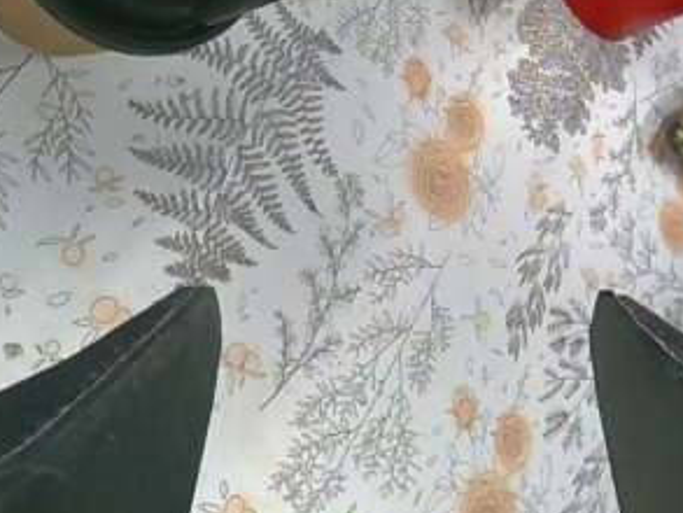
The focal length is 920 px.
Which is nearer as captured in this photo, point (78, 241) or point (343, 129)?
point (78, 241)

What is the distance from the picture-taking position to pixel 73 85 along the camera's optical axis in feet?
1.191

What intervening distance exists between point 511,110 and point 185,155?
0.216 metres

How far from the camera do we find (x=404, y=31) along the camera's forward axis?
18.85 inches

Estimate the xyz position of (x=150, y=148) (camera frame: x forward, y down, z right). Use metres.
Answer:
(0.379, -0.045, -0.078)

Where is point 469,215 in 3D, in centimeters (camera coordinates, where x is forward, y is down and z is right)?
(48.9, -2.2, 6.9)

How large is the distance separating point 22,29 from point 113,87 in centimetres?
4.5

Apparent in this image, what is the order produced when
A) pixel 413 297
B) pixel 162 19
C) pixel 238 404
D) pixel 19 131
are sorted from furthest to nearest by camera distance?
pixel 413 297 → pixel 238 404 → pixel 19 131 → pixel 162 19

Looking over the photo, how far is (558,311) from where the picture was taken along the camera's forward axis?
1.710ft

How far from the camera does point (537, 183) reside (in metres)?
0.527

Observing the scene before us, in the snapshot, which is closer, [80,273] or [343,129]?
[80,273]

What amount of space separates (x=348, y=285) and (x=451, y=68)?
0.146 m

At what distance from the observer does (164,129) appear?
38.4 cm

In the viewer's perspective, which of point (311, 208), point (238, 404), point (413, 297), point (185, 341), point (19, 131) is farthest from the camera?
point (413, 297)

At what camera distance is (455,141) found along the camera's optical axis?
1.609 ft

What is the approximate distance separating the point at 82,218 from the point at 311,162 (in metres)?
0.114

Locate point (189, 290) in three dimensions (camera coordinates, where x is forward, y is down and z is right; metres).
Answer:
(0.146, 0.005, -0.023)

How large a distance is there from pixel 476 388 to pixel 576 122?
0.192 m

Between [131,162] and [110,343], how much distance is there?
0.266m

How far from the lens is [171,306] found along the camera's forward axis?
137 millimetres

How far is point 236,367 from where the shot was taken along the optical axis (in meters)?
0.389

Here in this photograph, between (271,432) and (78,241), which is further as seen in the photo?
(271,432)

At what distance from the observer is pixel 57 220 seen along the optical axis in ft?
1.153
